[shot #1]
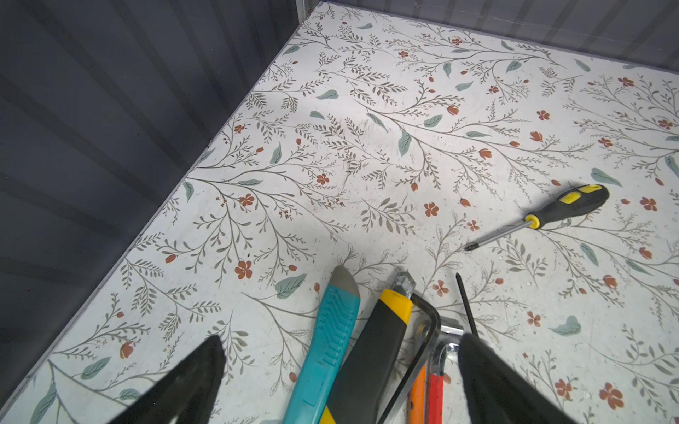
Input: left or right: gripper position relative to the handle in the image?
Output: Left.
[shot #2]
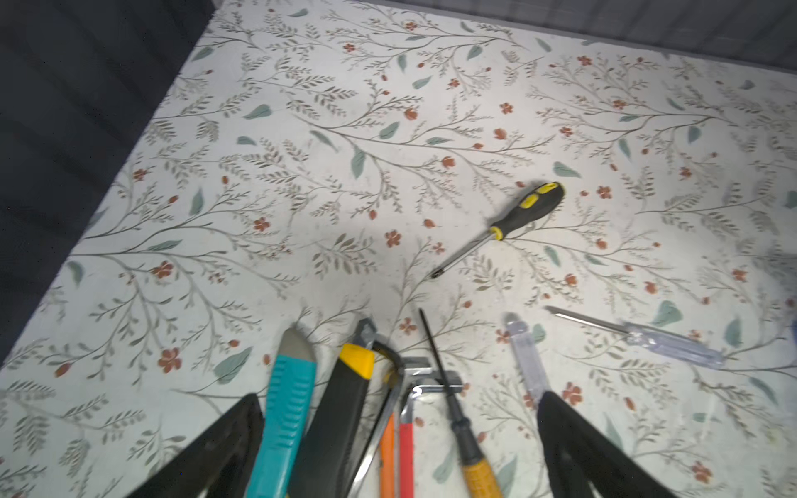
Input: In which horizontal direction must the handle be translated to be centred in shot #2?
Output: Left.
